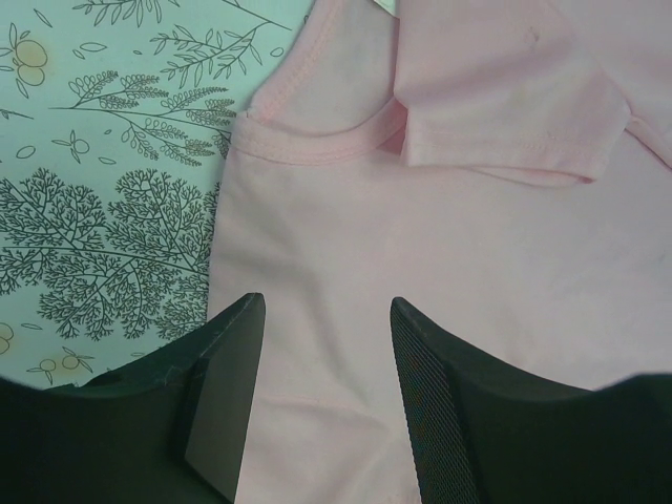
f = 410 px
Query: what's the real distance the surface at (342,323) to the surface at (42,385)
Result: 5.8 inches
Query: distance from camera to the surface at (478,183)?
Result: 9.4 inches
Query: the depth at the surface at (42,385)?
Result: 7.3 inches
Query: Need depth of the surface at (590,322) from the camera.
Result: 11.8 inches
